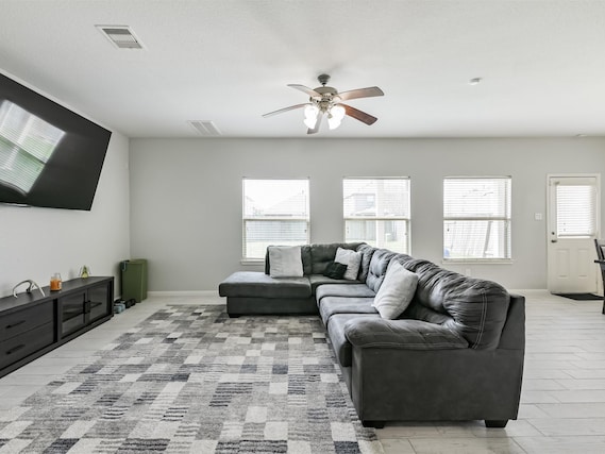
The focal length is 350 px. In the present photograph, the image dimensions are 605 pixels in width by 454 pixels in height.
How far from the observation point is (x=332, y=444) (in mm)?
1906

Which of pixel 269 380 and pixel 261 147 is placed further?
pixel 261 147

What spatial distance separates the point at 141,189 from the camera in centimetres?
573

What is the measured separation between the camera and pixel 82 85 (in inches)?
138

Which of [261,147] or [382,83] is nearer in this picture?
[382,83]

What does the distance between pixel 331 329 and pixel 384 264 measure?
123cm

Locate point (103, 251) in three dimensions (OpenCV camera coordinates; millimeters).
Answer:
(-2906, 357, 4939)

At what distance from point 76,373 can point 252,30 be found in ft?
9.97

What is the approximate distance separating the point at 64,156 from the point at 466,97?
4570 millimetres

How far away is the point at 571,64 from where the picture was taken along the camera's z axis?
3.25 metres

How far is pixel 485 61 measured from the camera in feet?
10.4

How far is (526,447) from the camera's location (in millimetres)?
1939

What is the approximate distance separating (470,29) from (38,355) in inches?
177

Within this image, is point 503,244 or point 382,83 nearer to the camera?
point 382,83

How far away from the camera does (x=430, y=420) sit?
208cm

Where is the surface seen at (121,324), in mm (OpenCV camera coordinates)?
(-2197, 1187, 4115)

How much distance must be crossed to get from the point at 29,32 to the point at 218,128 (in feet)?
9.03

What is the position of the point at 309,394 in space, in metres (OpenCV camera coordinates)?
(0.05, 1.19, 2.45)

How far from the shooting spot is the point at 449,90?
3848 mm

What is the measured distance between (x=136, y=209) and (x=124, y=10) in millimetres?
3993

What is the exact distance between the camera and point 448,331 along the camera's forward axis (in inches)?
83.0

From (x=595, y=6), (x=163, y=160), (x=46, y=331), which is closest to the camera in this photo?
(x=595, y=6)

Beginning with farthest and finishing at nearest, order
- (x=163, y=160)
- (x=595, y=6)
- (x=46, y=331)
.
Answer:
(x=163, y=160) → (x=46, y=331) → (x=595, y=6)
